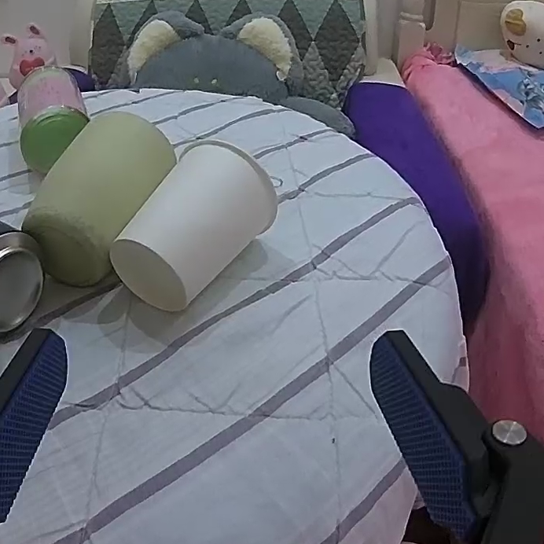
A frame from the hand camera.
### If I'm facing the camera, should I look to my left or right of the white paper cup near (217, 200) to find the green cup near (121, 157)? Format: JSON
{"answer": "right"}

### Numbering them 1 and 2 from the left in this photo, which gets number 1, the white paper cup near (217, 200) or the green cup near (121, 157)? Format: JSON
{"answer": "the green cup"}

